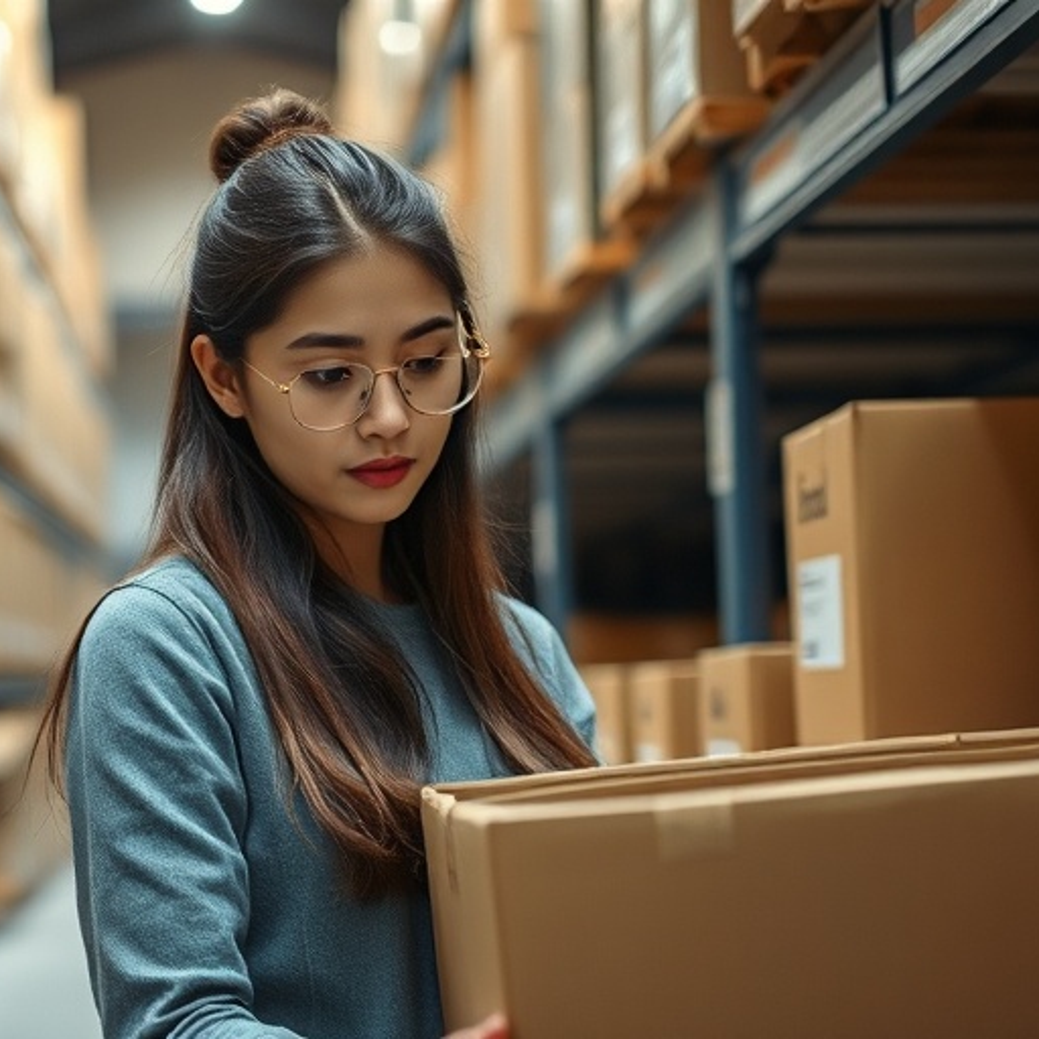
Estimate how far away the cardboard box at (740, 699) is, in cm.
274.4
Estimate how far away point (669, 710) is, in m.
3.35
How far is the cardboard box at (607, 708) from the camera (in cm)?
388.7
